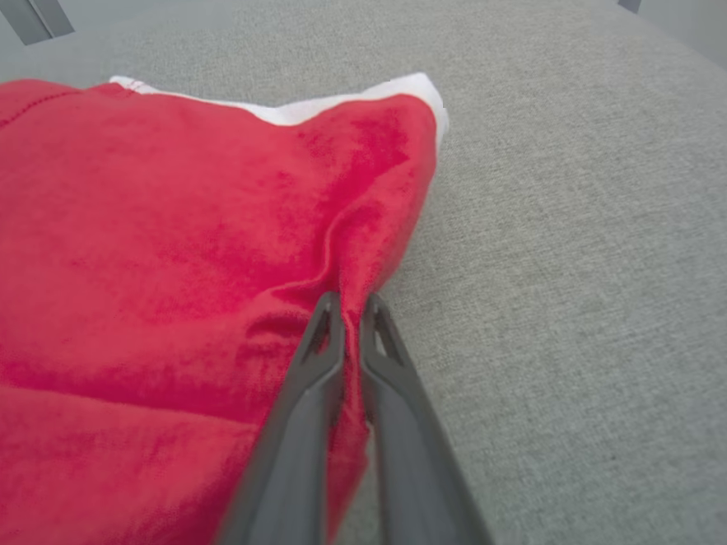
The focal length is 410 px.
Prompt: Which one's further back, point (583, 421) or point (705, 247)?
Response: point (705, 247)

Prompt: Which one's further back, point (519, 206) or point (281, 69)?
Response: point (281, 69)

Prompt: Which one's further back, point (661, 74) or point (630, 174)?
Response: point (661, 74)

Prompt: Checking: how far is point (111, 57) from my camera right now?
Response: 248 mm

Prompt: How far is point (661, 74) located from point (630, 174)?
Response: 87 mm

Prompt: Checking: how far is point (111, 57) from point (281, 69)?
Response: 123 mm

